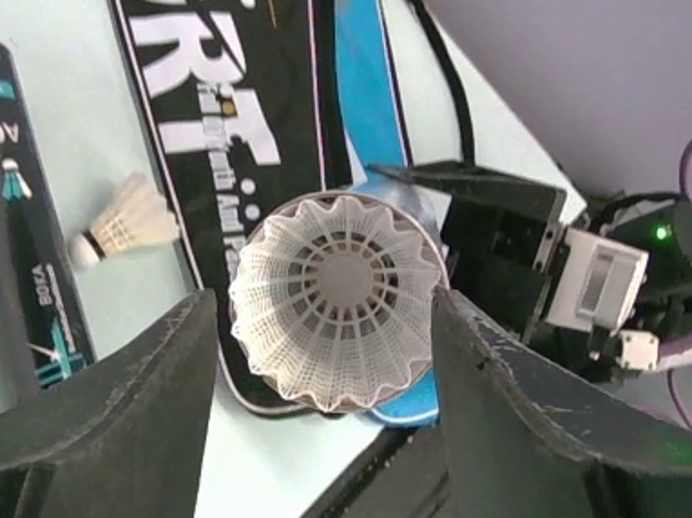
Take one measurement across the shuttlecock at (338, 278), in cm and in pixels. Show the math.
True span ≈ 5.9 cm
Endpoints: (315, 408), (354, 194)
Span in pixels = √((354 − 315)² + (408 − 194)²) = 218 px
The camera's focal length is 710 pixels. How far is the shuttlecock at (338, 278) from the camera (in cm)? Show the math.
Depth = focal length × true span / span in pixels = 710 × 5.9 / 218 = 19.2 cm
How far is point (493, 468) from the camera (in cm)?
9.5
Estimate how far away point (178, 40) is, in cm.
66.9
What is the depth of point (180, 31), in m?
0.673
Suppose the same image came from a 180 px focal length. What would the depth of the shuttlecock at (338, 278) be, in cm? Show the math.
Depth = focal length × true span / span in pixels = 180 × 5.9 / 218 = 4.9 cm
